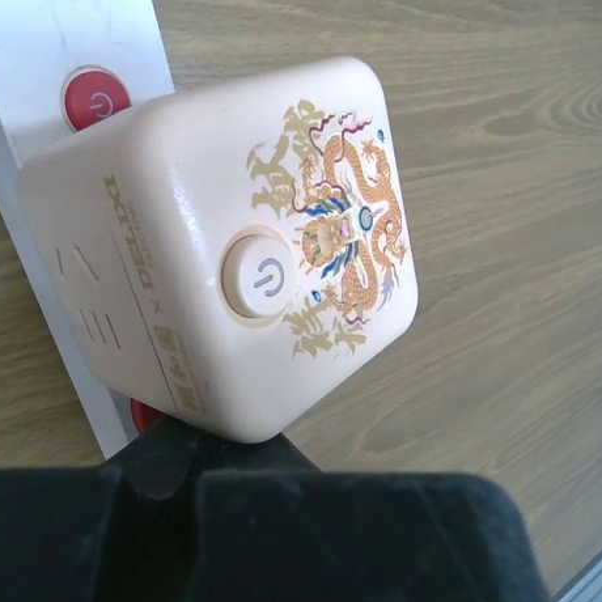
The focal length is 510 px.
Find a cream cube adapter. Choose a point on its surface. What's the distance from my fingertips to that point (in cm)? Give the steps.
Where the fingertips would meet: pixel (220, 377), depth ≈ 14.9 cm
Cream cube adapter: pixel (220, 228), depth ≈ 7.6 cm
Ahead = object depth − fingertip depth = 7.6 − 14.9 = -7.3 cm
Right of the fingertips ≈ 0.3 cm
Down from the fingertips ≈ -3.0 cm
Distance = √(ahead² + right² + down²) = √((-7.3)² + 0.3² + (-3.0)²) = 7.9 cm
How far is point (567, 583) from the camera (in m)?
0.412
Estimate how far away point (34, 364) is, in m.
0.139
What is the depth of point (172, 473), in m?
0.075
